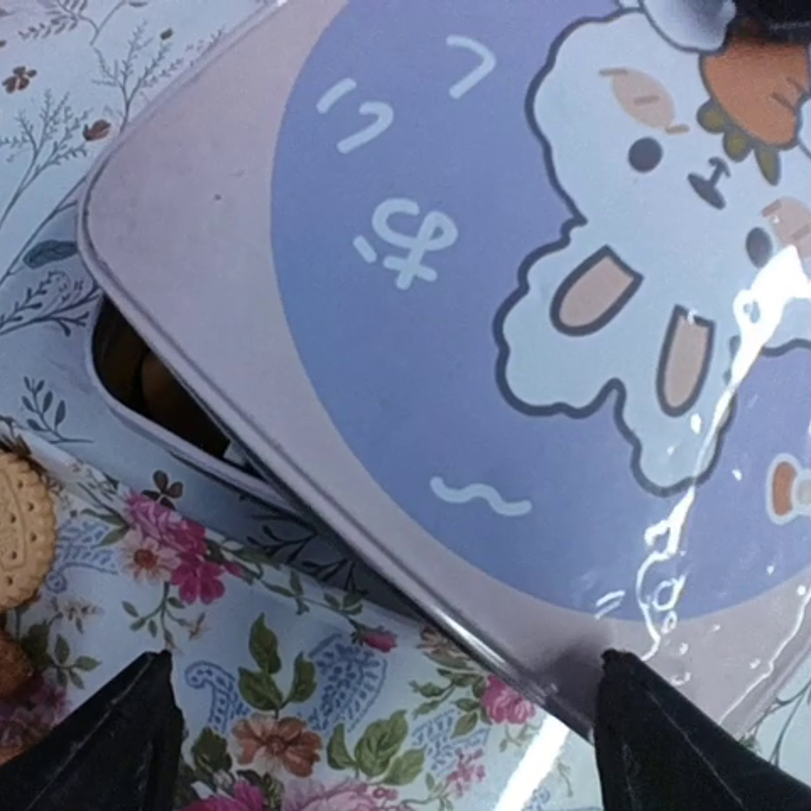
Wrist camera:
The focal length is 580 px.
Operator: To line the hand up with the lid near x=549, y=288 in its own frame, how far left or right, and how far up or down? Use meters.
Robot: 0.030 to the right / 0.061 up
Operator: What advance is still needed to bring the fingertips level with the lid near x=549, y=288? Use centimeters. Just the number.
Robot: 3.8
